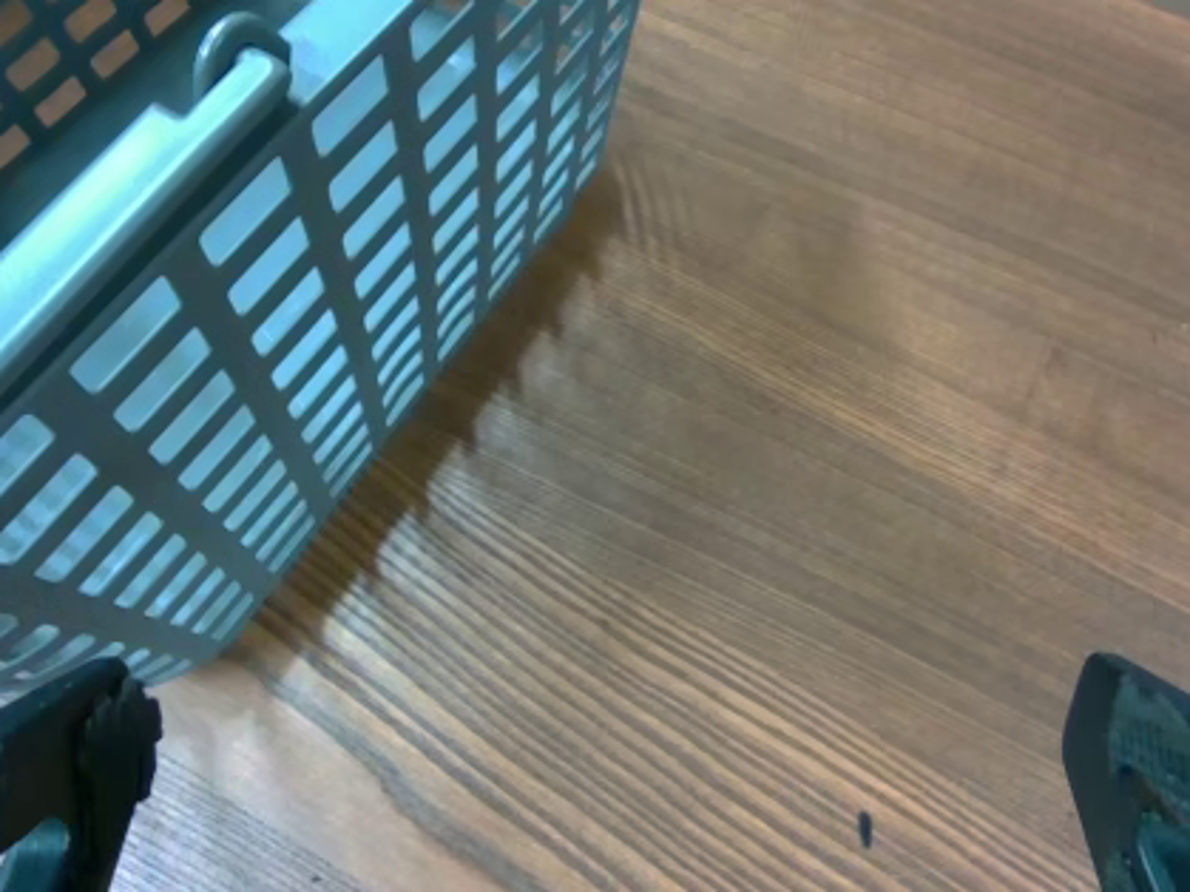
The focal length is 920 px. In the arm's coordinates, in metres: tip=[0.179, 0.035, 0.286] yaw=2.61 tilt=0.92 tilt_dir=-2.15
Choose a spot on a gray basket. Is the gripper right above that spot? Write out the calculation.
Gray basket: pixel (86, 311)
Going straight down, the gripper lands at: (557, 808)
Offset right in the image ≈ -0.080 m
Offset up in the image ≈ 0.062 m
Image right, in the arm's axes = (cos(yaw), sin(yaw)) = (cos(2.61), sin(2.61)) = (-0.862, 0.507)
Image up, in the arm's axes = (-sin(yaw), cos(yaw)) = (-0.507, -0.862)
Move = offset right * image right + offset up * image up = -0.080 * (-0.862, 0.507) + 0.062 * (-0.507, -0.862) = (0.038, -0.094) m
Target = tip + move = (0.179, 0.035) + (0.038, -0.094) = (0.217, -0.059) m
Distance to move = sqrt(0.038^2 + (-0.094)^2) = 0.101 m
Lined up (within 0.02 m)? 0.101 >= 0.02, so no
